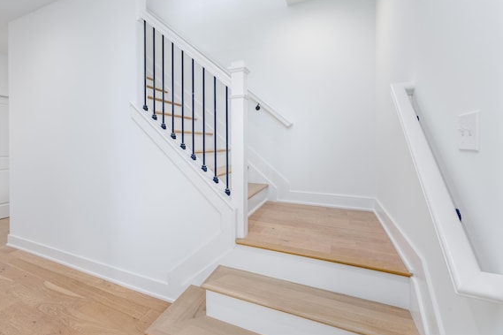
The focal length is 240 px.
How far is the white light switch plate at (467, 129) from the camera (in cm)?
77.3
